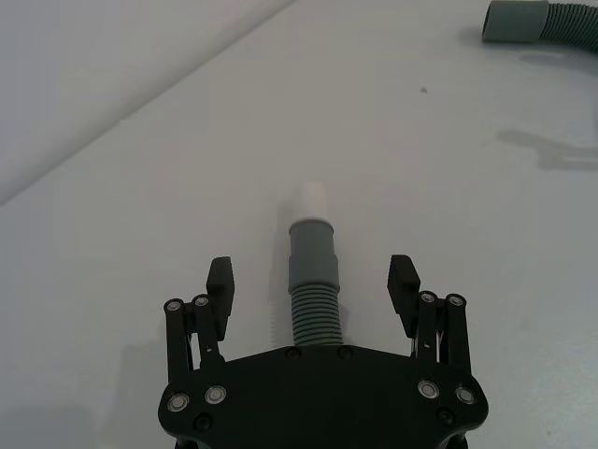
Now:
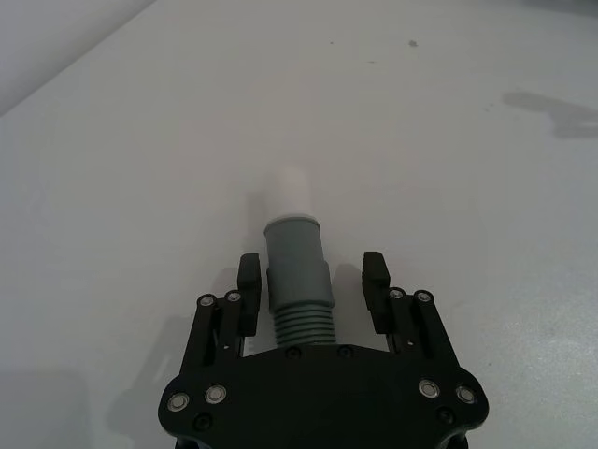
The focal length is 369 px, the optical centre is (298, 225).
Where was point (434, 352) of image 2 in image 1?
on the gripper
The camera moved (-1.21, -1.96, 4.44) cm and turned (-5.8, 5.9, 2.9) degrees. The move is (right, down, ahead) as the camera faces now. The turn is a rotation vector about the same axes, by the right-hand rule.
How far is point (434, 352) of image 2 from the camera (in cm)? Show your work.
Match in image 1: it moves with the camera, so can't triangulate
Depth by eye ~ 11.4 cm
